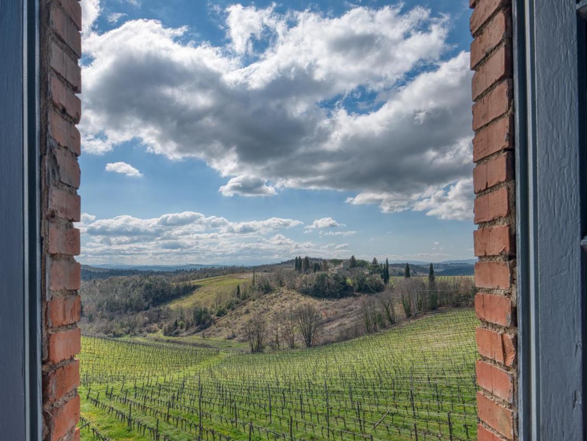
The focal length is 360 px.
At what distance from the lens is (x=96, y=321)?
12.8ft

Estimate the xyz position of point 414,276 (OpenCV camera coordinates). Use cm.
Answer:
(140, 65, 413)

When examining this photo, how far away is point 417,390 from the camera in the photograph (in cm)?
250

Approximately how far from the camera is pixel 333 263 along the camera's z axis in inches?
223

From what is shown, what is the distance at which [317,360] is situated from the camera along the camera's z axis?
3.63 metres

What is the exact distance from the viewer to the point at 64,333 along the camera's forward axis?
937mm

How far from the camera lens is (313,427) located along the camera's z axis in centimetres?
244

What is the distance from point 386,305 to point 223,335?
7.80 feet

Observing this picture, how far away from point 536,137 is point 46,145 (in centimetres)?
111

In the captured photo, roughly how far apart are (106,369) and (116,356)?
1.04 feet

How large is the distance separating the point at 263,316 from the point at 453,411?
3499 millimetres

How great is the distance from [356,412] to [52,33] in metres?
2.59

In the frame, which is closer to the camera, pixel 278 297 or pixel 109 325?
pixel 109 325

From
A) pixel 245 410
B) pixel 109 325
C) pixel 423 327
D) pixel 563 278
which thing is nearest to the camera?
pixel 563 278

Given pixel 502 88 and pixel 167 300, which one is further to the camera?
pixel 167 300

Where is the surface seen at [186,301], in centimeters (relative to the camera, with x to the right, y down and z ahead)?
(-162, 123, 545)

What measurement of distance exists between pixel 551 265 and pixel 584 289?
0.06m

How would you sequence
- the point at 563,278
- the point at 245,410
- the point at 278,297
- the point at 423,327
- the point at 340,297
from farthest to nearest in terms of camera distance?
the point at 278,297, the point at 340,297, the point at 423,327, the point at 245,410, the point at 563,278

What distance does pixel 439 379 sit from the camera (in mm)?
2498

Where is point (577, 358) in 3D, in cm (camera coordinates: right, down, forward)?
(51, 25, 64)

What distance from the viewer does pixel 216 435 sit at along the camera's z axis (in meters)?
2.58

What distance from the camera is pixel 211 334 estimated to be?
512 cm

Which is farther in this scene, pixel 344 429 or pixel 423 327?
pixel 423 327
